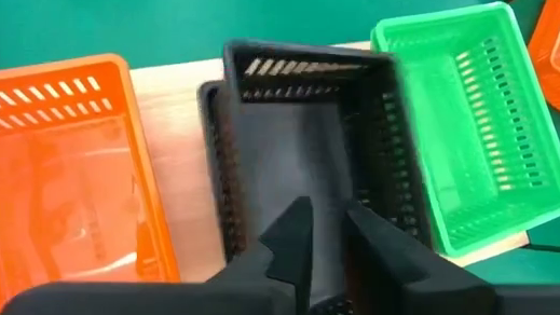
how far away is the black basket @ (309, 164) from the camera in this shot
approximately 255 mm

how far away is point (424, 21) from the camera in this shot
approximately 233 mm

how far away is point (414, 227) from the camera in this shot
approximately 203 mm

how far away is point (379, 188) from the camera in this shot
approximately 231 mm

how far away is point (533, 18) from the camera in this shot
approximately 381 mm

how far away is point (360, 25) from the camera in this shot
approximately 336 mm

